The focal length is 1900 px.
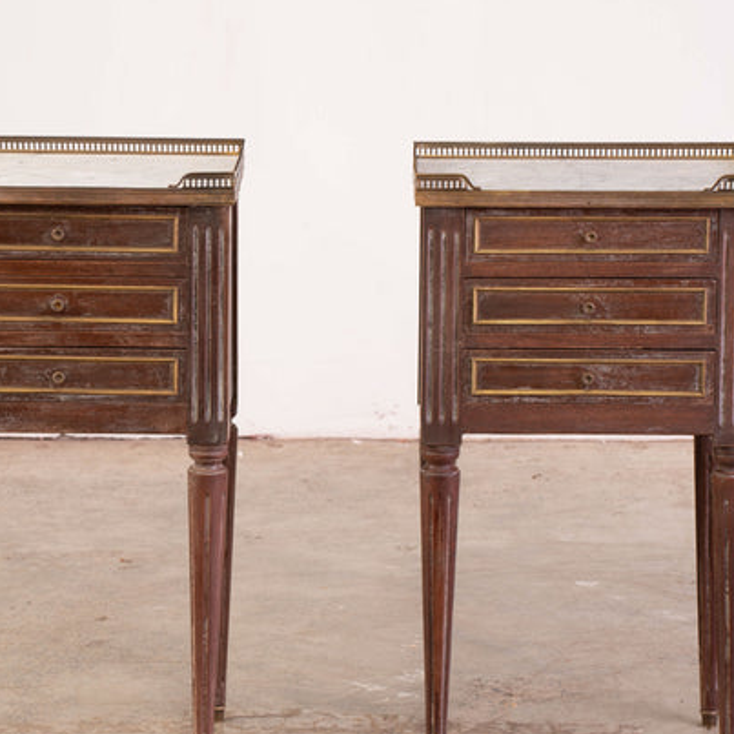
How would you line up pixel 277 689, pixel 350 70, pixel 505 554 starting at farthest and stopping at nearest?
pixel 350 70
pixel 505 554
pixel 277 689

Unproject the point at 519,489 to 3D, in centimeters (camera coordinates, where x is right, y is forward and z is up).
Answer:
(50, 618, -40)

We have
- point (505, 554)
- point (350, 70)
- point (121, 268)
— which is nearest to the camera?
point (121, 268)

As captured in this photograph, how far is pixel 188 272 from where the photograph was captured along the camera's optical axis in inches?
139

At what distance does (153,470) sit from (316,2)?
1.77 meters

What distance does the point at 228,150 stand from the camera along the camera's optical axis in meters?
3.97

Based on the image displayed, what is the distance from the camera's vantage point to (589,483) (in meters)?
6.27

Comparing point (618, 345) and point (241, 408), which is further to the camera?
point (241, 408)

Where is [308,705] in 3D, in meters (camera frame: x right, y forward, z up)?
(-0.13, 4.13, -0.74)

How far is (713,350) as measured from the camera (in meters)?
3.59

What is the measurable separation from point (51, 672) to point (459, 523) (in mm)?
1754

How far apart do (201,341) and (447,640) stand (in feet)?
2.44

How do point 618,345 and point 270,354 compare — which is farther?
point 270,354

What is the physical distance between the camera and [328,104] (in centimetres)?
680

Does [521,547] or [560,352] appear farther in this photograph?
[521,547]

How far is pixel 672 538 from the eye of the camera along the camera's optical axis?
5580mm

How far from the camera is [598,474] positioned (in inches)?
252

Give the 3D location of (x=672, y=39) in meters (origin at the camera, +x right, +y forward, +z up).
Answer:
(1.09, 6.81, 1.17)

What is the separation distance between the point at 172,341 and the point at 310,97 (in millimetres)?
3388

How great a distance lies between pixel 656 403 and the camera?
3598 mm

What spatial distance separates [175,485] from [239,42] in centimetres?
165

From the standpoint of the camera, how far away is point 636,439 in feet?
22.7

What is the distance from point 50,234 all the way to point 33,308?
0.14 metres
